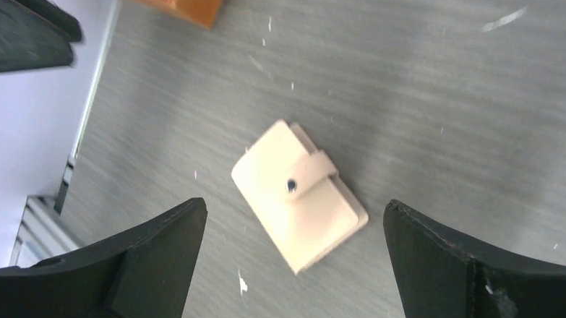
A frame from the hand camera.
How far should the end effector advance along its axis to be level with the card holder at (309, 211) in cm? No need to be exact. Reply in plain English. The forward distance from the fingertips along the gripper's pointing direction to the card holder is 4 centimeters.
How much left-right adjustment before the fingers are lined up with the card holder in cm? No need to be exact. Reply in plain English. Centering the tool tip on the card holder calls for a sideways translation of 1 centimeter right.
